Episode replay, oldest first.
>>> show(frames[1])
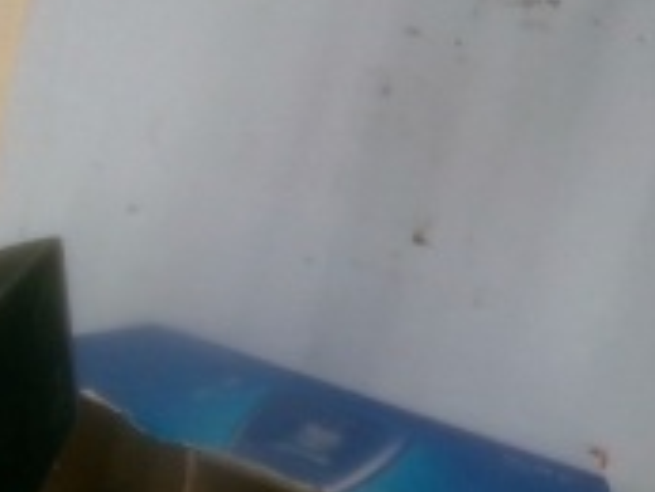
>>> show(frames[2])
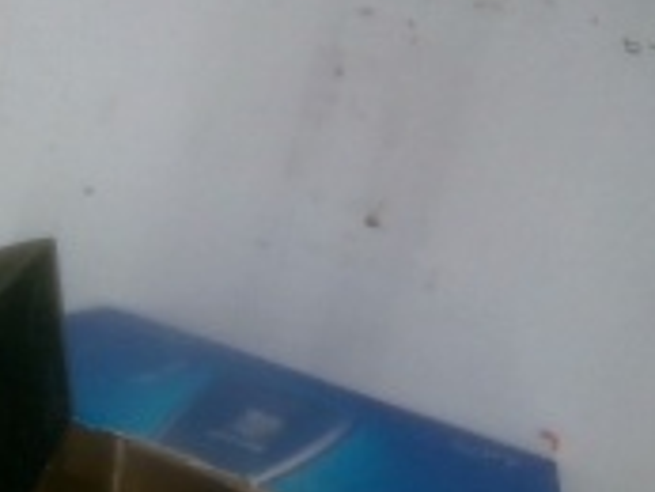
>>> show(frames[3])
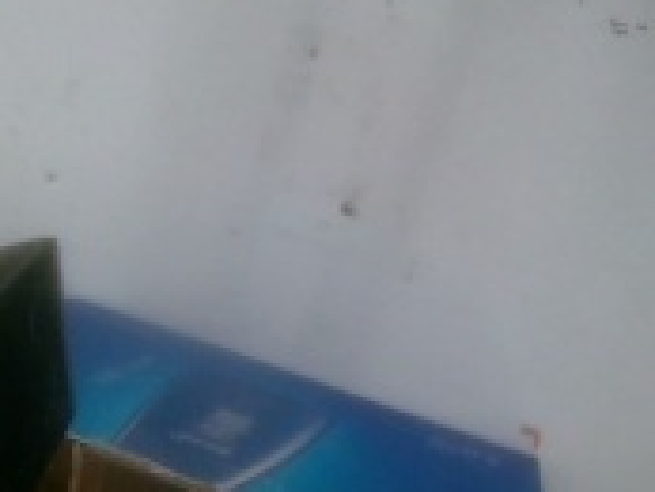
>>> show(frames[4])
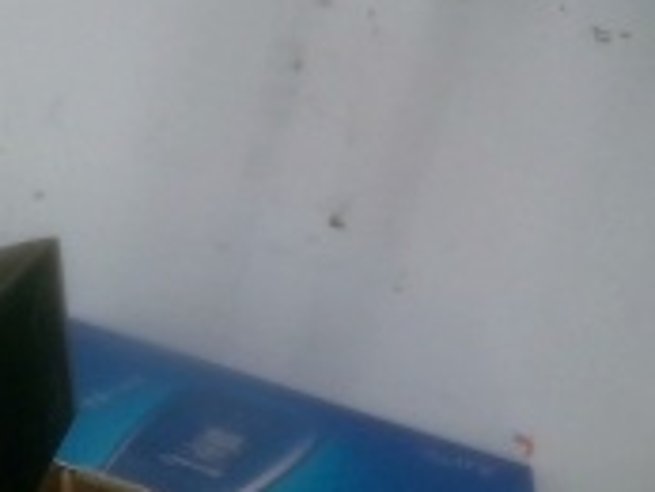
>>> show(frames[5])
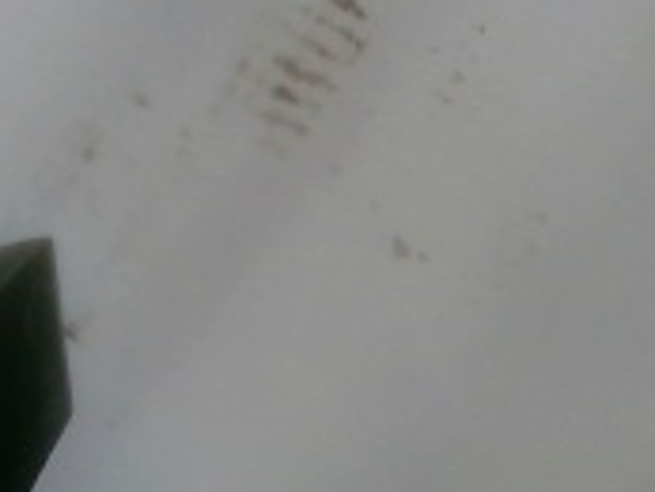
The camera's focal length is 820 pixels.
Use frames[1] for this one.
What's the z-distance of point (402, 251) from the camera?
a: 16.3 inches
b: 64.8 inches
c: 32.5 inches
a
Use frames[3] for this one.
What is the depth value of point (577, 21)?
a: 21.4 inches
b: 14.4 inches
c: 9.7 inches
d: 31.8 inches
b
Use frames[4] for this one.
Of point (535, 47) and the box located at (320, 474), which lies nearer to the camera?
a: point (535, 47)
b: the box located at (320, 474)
b
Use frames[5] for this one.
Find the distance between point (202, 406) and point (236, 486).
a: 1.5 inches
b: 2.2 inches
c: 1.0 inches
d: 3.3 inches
a
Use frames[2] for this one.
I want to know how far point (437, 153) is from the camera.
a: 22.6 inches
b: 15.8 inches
b
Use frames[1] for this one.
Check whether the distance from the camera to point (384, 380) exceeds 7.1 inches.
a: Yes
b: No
a
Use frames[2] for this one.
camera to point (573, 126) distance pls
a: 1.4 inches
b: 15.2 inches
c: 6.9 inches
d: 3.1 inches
b
